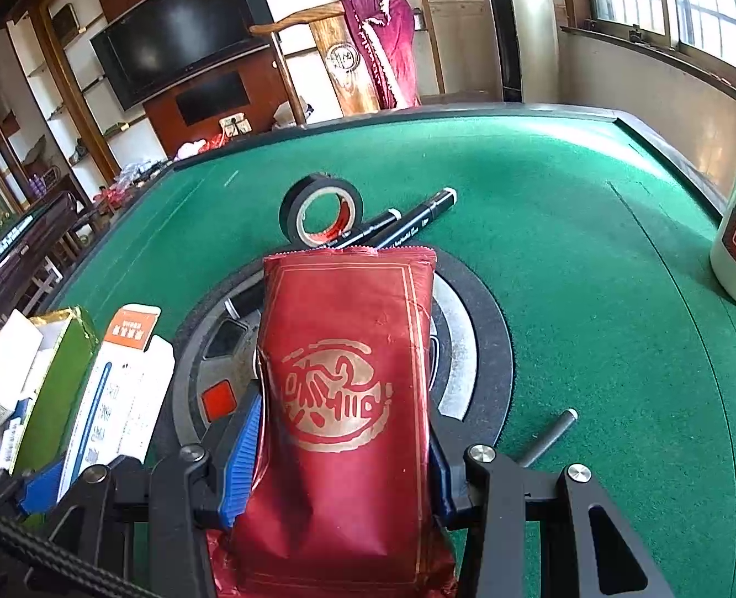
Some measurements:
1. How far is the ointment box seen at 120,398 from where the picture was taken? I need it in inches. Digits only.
4.6
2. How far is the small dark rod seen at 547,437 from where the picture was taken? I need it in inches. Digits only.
5.4
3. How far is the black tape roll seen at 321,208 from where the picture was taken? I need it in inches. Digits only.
12.5
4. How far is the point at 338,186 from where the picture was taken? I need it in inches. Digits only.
9.2
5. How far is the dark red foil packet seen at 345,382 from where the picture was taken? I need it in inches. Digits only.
3.7
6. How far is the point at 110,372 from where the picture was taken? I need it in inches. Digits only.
4.7
